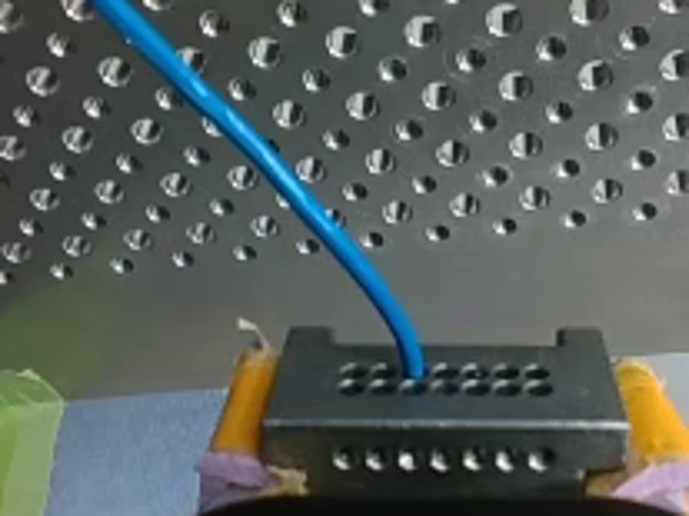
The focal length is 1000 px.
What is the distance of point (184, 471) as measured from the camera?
0.571 m

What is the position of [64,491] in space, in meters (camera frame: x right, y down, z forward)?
(-0.151, 0.127, 0.567)

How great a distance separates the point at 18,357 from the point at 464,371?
279mm

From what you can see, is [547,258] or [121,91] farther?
[547,258]

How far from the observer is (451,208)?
0.936ft

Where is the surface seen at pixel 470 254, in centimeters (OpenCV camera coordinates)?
(3.8, -0.1, 29.9)

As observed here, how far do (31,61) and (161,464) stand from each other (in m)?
0.345

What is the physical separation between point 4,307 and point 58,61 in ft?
0.365

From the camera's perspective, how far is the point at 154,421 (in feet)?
1.831

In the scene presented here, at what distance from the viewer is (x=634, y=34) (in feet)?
0.784

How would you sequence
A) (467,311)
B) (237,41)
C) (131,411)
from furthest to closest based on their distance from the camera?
(131,411) → (467,311) → (237,41)

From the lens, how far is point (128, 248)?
1.028 ft

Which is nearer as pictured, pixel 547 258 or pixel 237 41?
pixel 237 41

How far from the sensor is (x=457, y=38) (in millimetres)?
242

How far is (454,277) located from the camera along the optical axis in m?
0.308

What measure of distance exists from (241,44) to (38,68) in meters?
0.054

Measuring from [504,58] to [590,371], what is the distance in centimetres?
14.4

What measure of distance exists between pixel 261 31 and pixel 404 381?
15.3cm

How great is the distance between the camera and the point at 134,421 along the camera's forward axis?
0.557 meters

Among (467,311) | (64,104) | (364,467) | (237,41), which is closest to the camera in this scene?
(364,467)

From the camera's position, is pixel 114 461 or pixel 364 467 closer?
pixel 364 467

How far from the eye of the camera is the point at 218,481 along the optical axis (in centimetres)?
11.3

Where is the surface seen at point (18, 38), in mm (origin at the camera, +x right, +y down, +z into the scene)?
(-81, -55, 258)
